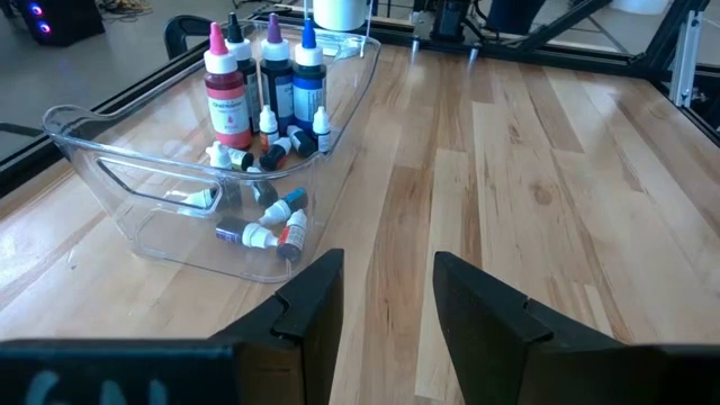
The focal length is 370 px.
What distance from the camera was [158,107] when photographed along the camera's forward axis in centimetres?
44.7

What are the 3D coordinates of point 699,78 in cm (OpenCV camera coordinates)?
(61.9, -23.5, 66.3)

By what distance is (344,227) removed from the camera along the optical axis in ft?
1.027

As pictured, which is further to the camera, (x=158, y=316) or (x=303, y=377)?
(x=158, y=316)

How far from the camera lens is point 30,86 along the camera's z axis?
7.875 ft

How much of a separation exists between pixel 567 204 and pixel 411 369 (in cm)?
24.3

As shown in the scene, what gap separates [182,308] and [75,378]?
0.233 meters

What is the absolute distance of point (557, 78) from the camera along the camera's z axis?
0.626 meters

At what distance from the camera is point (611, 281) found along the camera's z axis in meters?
0.286

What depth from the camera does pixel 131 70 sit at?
2694 mm

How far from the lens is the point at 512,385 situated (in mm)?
65

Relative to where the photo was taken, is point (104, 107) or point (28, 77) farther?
point (28, 77)

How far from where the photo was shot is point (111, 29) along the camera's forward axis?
3.354 meters

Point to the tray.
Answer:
[134, 169]

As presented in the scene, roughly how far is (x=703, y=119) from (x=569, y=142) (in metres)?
0.254

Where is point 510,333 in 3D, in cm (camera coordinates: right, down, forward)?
(2.6, 2.3, 6.5)

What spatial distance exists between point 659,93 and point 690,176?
10.80 inches

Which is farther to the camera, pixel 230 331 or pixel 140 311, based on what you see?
pixel 140 311
